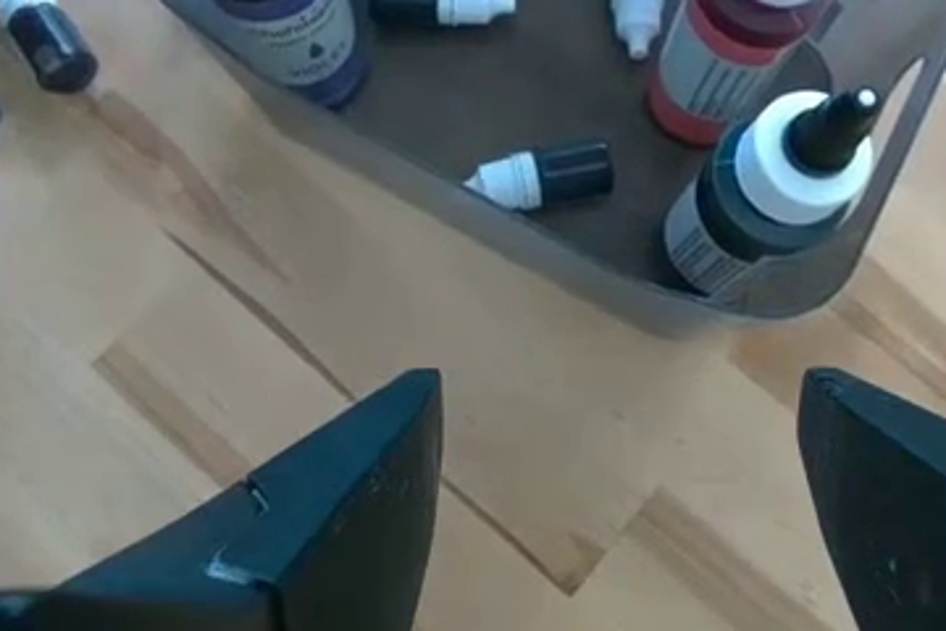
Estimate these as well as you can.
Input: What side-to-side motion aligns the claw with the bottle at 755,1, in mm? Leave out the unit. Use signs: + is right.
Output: 37
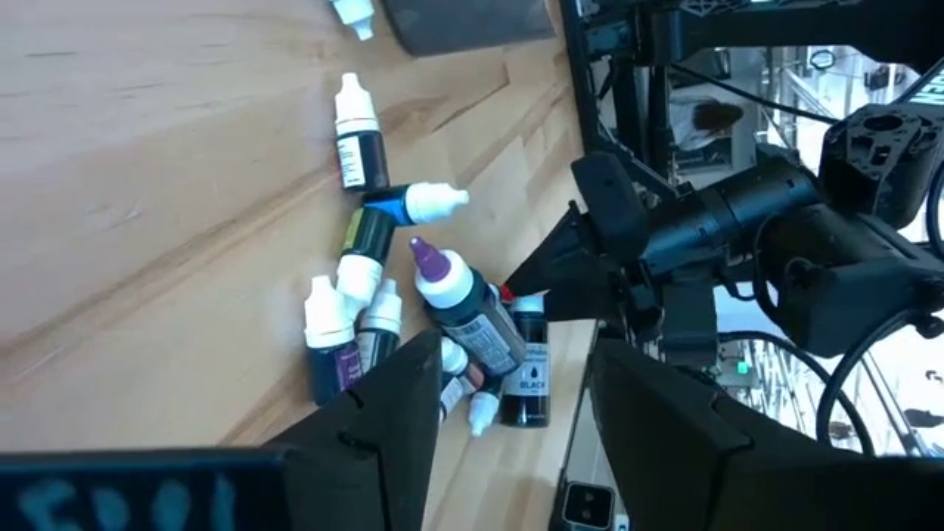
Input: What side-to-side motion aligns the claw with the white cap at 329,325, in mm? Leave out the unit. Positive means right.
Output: -55
